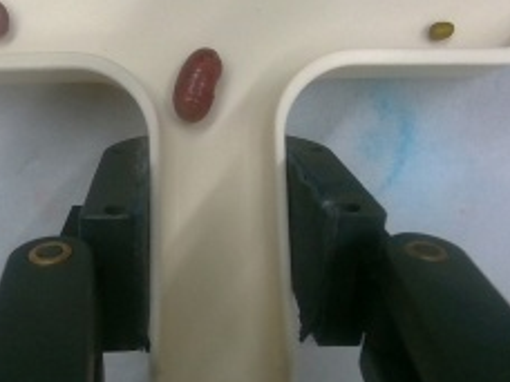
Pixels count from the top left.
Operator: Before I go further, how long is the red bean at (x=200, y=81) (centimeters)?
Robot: Probably 1.5cm.
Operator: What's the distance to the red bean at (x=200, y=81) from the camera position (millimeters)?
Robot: Close to 96mm.
